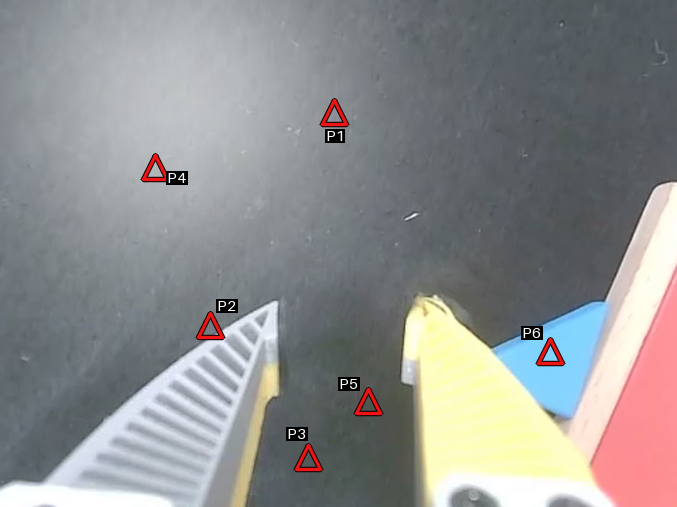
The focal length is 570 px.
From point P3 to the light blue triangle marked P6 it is 0.072 m.
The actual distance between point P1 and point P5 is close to 0.080 m.
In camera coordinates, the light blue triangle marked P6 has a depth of 0.160 m.
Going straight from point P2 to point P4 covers 0.045 m.
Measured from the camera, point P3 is 0.155 m away.
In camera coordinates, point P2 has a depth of 0.152 m.
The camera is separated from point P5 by 0.158 m.
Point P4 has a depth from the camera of 0.151 m.
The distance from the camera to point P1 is 0.159 m.
